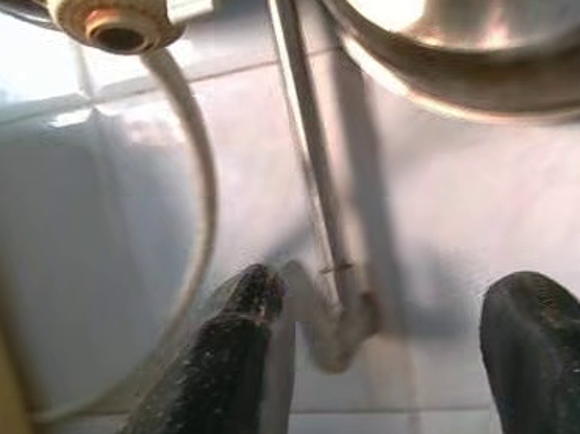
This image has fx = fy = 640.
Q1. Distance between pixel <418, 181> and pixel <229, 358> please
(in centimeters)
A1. It comes to 32.1 centimeters.

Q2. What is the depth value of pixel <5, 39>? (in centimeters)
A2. Roughly 47.0 centimeters from the viewpoint.

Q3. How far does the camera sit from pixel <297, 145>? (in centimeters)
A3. Somewhere near 37.0 centimeters.

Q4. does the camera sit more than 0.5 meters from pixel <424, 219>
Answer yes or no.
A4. No.

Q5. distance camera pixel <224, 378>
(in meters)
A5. Pixel <224, 378> sits about 0.067 meters away.

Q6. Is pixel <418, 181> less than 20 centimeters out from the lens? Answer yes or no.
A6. No.

